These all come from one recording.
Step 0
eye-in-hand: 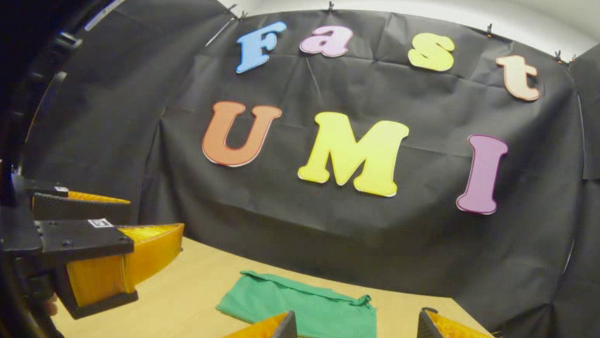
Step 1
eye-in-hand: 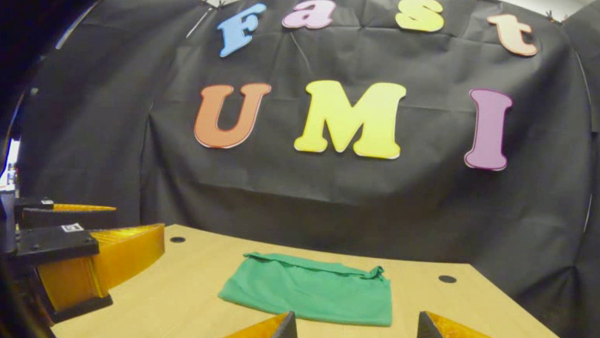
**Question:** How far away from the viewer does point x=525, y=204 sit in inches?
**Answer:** Around 21.0 inches

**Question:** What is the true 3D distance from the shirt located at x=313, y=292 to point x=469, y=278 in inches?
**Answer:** Around 18.3 inches

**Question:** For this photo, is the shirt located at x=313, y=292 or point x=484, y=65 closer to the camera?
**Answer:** The shirt located at x=313, y=292

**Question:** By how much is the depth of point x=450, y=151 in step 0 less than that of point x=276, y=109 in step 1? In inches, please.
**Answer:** 6.7 inches

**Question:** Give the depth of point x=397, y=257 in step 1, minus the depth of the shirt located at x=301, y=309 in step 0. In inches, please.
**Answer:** 7.8 inches

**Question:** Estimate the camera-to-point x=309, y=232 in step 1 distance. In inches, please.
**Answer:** Around 31.2 inches

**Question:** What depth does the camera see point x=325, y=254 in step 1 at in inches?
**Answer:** Around 29.2 inches

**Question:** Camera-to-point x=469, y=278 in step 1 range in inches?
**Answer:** Around 20.3 inches

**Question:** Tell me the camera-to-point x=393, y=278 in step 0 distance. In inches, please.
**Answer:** Around 28.2 inches

